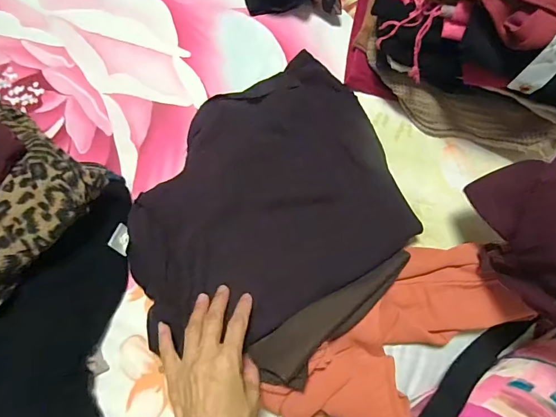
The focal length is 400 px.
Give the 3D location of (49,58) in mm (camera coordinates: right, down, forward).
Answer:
(-307, -205, 550)

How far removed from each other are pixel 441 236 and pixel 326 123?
0.670 feet

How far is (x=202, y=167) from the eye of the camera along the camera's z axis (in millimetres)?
486

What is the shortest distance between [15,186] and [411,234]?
0.42 metres

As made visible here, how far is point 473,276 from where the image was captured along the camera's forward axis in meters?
0.44

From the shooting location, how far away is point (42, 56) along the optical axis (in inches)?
21.67

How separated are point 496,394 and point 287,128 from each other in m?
0.39

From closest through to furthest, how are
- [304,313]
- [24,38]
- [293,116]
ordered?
[304,313] → [293,116] → [24,38]

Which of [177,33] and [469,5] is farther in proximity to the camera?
[177,33]

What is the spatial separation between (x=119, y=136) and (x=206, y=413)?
34.9cm

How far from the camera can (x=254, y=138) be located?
1.611ft

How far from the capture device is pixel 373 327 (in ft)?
1.41

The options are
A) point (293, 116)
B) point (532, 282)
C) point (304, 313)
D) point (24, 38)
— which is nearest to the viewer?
point (532, 282)

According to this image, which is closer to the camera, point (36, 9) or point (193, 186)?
point (193, 186)

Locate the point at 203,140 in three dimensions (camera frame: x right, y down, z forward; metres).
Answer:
(-0.091, -0.085, 0.494)

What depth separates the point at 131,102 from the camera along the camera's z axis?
0.53 metres

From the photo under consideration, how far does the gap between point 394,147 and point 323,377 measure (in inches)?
11.25

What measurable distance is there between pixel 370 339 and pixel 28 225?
36.3 cm

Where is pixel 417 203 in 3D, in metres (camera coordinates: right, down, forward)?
(0.180, -0.007, 0.494)

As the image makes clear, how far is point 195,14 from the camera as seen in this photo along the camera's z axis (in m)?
0.56

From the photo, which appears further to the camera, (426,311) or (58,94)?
(58,94)

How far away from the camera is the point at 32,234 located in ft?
1.33

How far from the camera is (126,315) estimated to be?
1.582 ft
